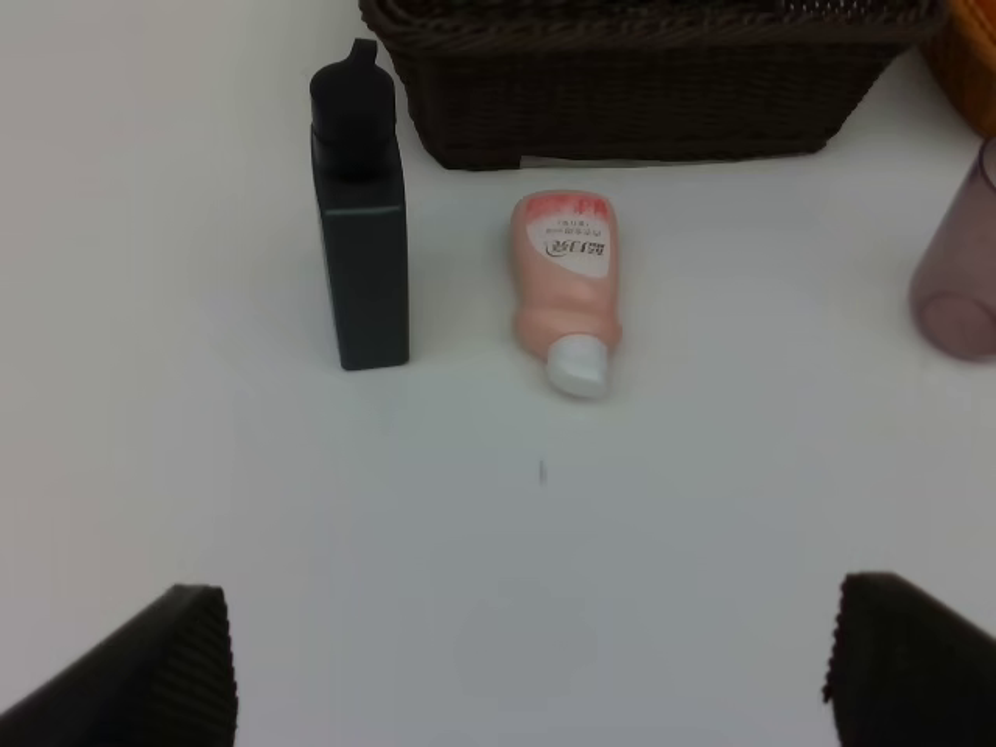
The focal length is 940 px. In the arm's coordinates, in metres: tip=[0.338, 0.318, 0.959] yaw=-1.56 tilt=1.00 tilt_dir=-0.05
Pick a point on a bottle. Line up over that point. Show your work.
Bottle: at (361, 234)
Going straight down, the gripper lands: below the image
Gap right in the image ≈ -0.044 m
Gap up in the image ≈ 0.215 m
Image right, in the arm's axes = (cos(yaw), sin(yaw)) = (cos(-1.56), sin(-1.56)) = (0.011, -1.000)
Image up, in the arm's axes = (-sin(yaw), cos(yaw)) = (1.000, 0.011)
Move = gap right × image right + gap up × image up = -0.044 × (0.011, -1.000) + 0.215 × (1.000, 0.011) = (0.215, 0.046) m
New position = tip + move = (0.338, 0.318) + (0.215, 0.046) = (0.553, 0.364) m
Distance to move = √(0.215² + 0.046²) = 0.220 m
Lined up before the move (within 0.02 m)? 0.220 ≥ 0.02, so no
